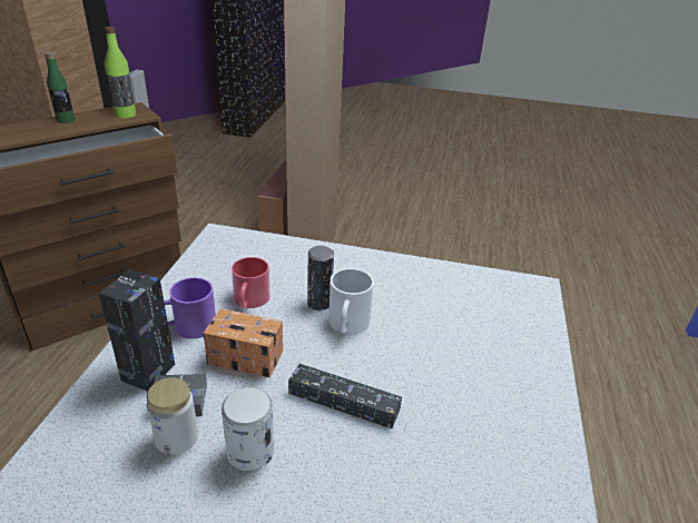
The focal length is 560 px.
The camera is separated from the box @ (244, 343) by 98 cm.
The camera is separated from the mug @ (192, 313) by 105 cm.
The camera is separated from the spot at pixel (193, 384) by 95 cm.
